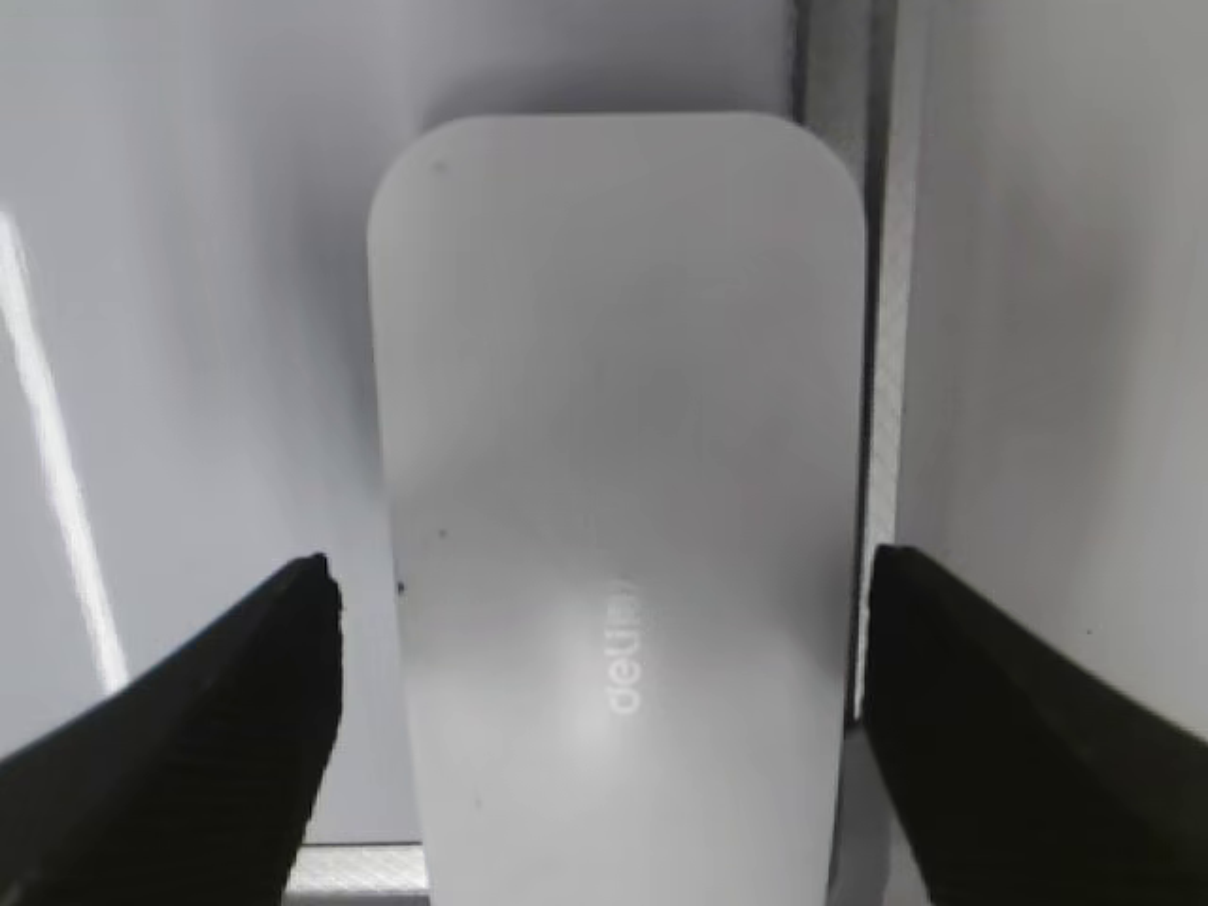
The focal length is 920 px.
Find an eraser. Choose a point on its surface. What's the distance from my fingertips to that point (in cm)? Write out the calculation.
Where the fingertips would meet: at (599, 612), depth ≈ 12.1 cm
Eraser: at (621, 491), depth ≈ 12.2 cm
Ahead = object depth - fingertip depth = 12.2 - 12.1 = 0.1 cm
Right of the fingertips ≈ 0.3 cm
Down from the fingertips ≈ -1.6 cm
Distance = √(ahead² + right² + down²) = √(0.1² + 0.3² + (-1.6)²) = 1.6 cm
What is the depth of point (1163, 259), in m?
0.15
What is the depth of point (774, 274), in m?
0.12
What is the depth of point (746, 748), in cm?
13.2
